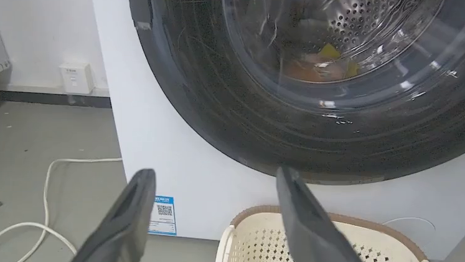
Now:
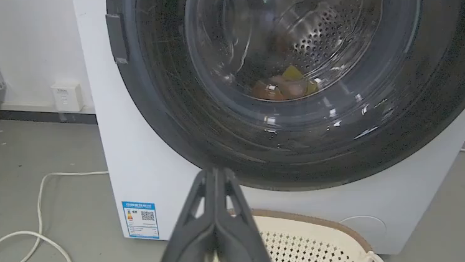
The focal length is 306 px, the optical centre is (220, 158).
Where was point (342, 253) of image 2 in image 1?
[387, 259]
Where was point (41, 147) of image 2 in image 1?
[48, 131]
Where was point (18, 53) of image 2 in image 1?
[24, 29]
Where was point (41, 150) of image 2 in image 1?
[48, 134]
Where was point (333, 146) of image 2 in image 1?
[393, 136]
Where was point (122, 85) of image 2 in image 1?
[140, 58]
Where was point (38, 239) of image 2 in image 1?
[44, 232]
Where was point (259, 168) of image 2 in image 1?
[301, 161]
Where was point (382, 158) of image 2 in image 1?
[451, 153]
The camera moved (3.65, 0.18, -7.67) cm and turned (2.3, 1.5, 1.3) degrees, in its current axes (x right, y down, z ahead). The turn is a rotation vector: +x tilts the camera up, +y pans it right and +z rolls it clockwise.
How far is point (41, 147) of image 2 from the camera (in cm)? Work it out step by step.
Match in image 1: (48, 131)
Lens distortion: small
With the camera's turn undone = (48, 131) rotated by (-2.3, -1.5, -1.3) degrees = (37, 147)
Parallax in x = 37 − 41 = -4 px, too small to triangulate
Estimated depth ≈ 105.3 cm
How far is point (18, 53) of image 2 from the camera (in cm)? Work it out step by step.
Match in image 1: (24, 29)
Lens distortion: small
With the camera's turn undone = (24, 29) rotated by (-2.3, -1.5, -1.3) degrees = (13, 46)
Parallax in y = 46 − 53 = -7 px, too small to triangulate
Estimated depth ≈ 105.1 cm
